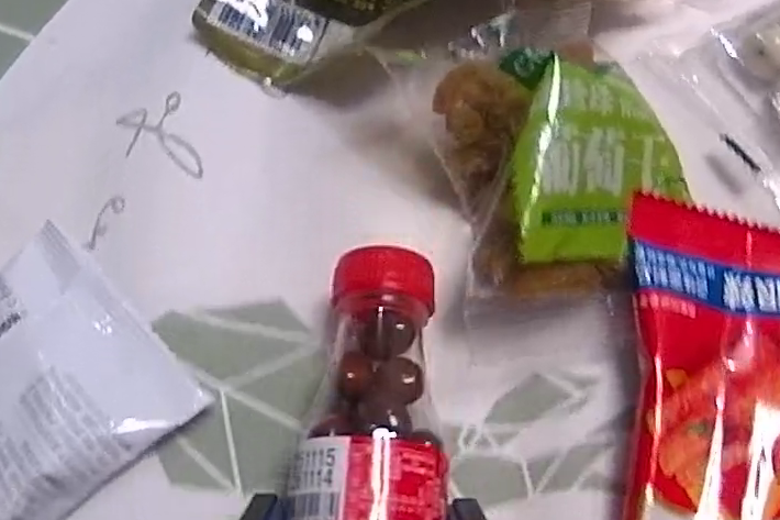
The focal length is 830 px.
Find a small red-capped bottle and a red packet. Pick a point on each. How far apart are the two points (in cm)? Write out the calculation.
Small red-capped bottle: pixel (370, 463), depth ≈ 13.2 cm
Red packet: pixel (743, 313), depth ≈ 17.1 cm
Difference in the image plane ≈ 8.7 cm
Depth difference = 17.1 - 13.2 = 3.9 cm
Distance = √(difference in the image plane² + depth difference²) = √(8.7² + 3.9²) = 9.5 cm
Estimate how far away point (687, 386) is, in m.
0.163
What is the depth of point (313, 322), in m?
0.187
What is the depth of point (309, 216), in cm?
19.8
